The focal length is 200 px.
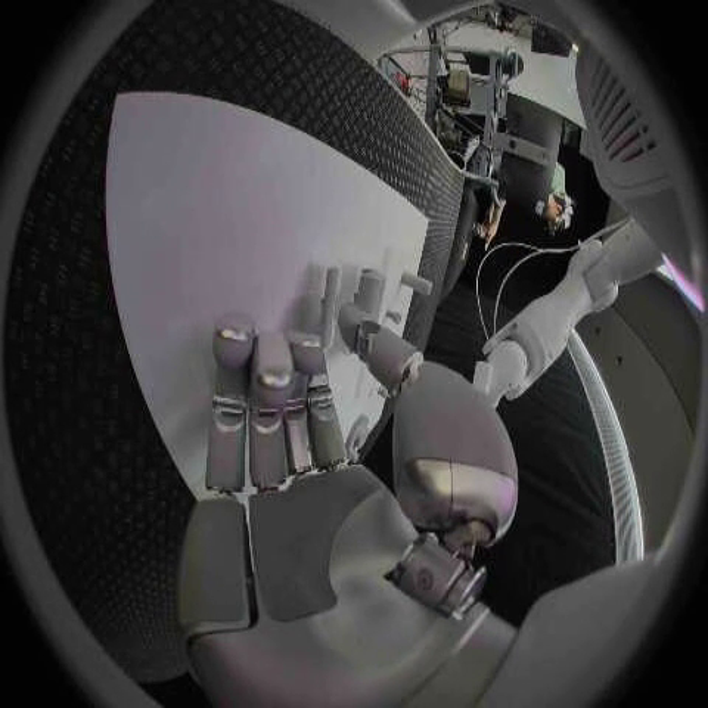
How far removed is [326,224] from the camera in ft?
0.42

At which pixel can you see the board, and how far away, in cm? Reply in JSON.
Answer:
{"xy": [192, 220], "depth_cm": 6.2}

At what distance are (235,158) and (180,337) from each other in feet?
0.23

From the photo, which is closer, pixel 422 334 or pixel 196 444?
pixel 196 444

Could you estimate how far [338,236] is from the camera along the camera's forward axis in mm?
141

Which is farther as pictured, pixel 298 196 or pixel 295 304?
pixel 295 304

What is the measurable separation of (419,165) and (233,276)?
0.26m

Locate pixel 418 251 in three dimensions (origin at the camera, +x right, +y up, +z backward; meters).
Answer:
(0.114, 0.134, -0.299)

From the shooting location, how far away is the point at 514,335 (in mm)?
320

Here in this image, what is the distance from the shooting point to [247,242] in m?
0.09

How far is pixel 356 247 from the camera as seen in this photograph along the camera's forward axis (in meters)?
0.16

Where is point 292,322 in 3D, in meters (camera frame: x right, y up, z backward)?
(-0.038, 0.017, -0.134)

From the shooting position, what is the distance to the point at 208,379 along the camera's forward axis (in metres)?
0.09

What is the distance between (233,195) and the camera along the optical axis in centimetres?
7.3

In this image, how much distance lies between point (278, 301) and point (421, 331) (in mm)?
505

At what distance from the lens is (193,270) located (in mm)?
71

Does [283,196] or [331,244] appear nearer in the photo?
[283,196]
